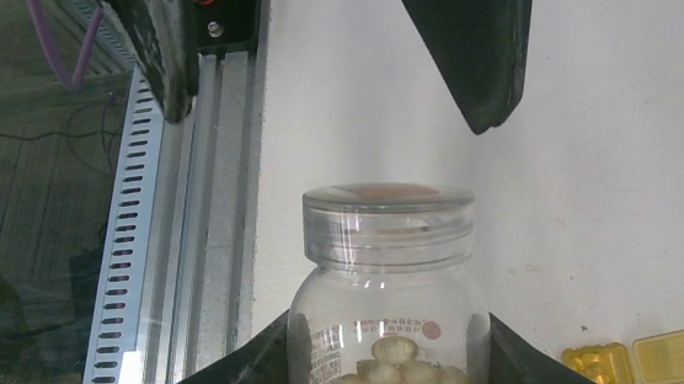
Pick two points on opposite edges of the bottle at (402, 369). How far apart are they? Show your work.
Real span ~ 4.7 cm
Edges: (289, 369), (487, 369)
Span in the image = 487 - 289 = 198 px
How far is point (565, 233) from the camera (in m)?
0.340
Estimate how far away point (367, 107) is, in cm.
39.0
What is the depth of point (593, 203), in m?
0.344
